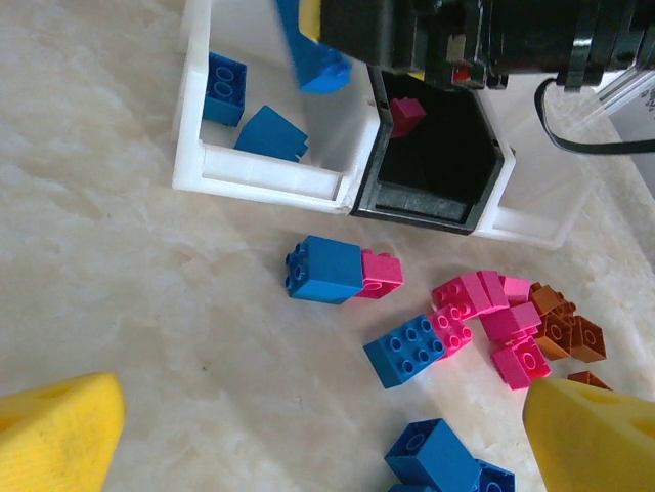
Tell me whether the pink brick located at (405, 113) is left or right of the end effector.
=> Hmm, right.
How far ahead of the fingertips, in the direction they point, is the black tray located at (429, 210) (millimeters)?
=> Roughly 228mm.
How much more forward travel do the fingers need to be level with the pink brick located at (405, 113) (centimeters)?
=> 31cm in the pointing direction.
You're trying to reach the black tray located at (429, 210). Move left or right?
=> Right, that's it.
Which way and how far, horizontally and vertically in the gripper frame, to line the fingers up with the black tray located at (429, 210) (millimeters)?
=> It's 82mm right and 39mm down.
